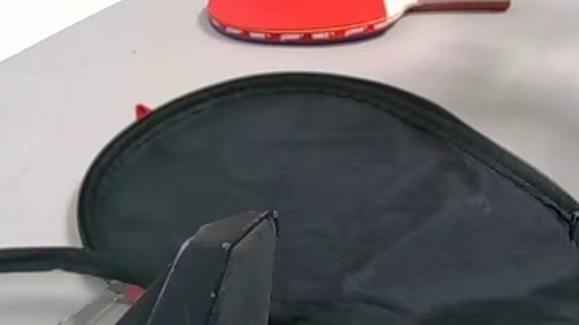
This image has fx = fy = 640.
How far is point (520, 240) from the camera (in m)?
0.278
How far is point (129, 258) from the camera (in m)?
0.259
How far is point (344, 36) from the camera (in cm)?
48.1
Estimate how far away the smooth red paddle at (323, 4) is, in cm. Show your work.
Actual span ≈ 24.9 cm
Opposite edges: (208, 4), (509, 4)
Apparent span = 509 - 208 = 301 px
Depth = focal length * actual span / apparent span = 640 * 24.9 / 301 = 52.9 cm
